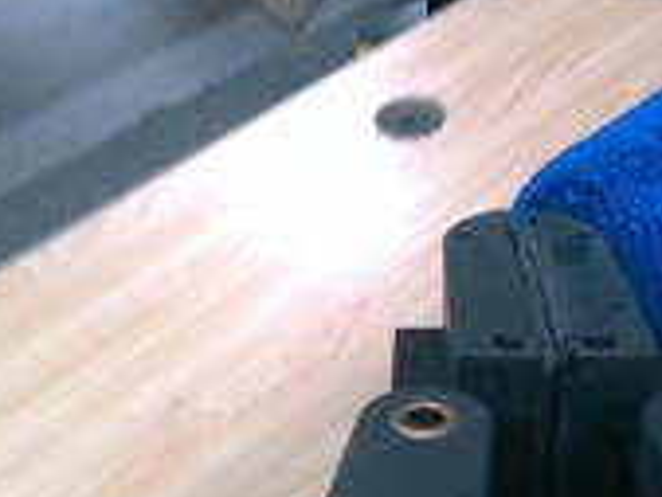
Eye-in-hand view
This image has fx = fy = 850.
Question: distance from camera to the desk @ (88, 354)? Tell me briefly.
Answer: Somewhere near 47.2 centimetres.

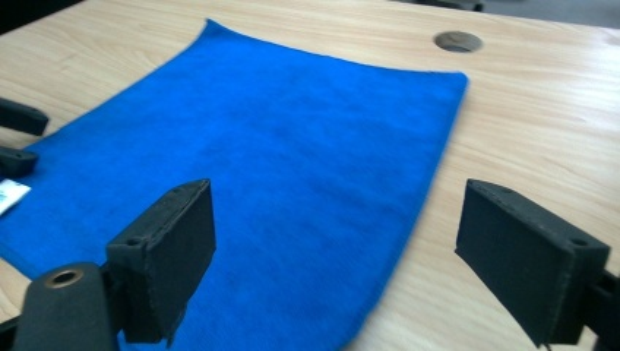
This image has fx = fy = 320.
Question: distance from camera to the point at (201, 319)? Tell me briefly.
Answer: Somewhere near 16.4 centimetres.

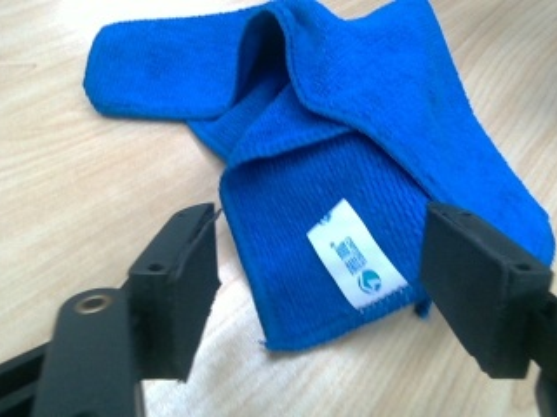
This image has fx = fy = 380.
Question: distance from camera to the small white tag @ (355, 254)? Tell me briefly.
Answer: Somewhere near 13.1 centimetres.

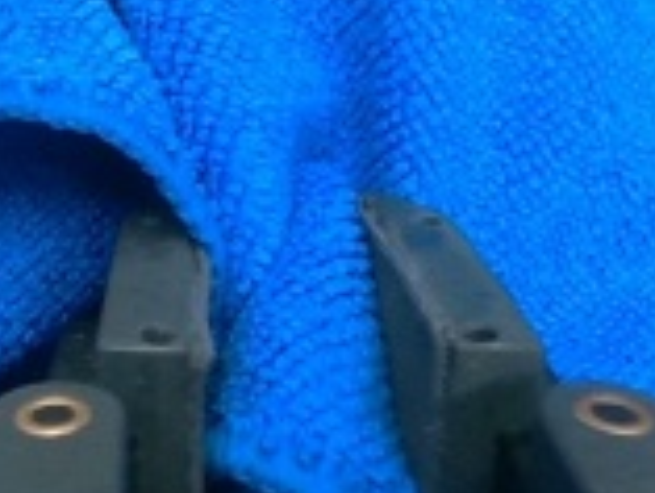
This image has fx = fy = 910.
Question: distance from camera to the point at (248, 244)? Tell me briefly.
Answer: Somewhere near 9.7 centimetres.

